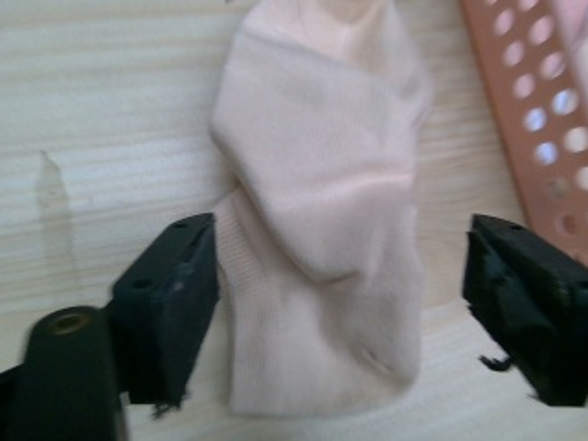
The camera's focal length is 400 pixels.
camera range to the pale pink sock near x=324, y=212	140 mm
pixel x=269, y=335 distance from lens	145 mm
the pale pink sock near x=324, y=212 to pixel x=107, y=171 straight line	82 mm
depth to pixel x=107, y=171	151 mm
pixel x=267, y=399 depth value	146 mm
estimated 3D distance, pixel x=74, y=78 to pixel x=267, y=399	142 mm
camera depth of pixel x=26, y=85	151 mm
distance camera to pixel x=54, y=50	155 mm
